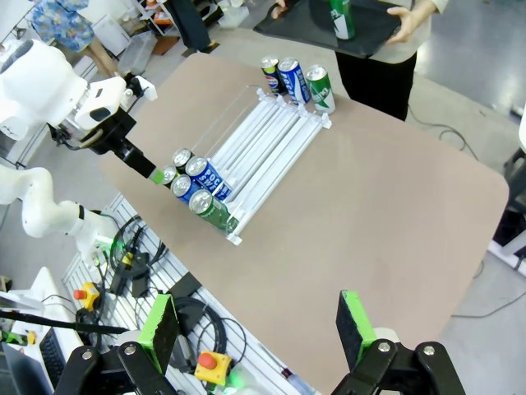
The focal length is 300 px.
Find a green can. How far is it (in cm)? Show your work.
Position in the image: (203, 205)
Opposite edges: (207, 221), (220, 201)
Span in pixels = √((220 − 207)² + (221 − 201)²) = 24 px
Physical span ≈ 4.9 cm
Depth = focal length × physical span / span in pixels = 300 × 4.9 / 24 = 61.2 cm
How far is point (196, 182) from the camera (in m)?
0.641
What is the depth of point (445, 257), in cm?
51.2
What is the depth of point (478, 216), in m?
0.512
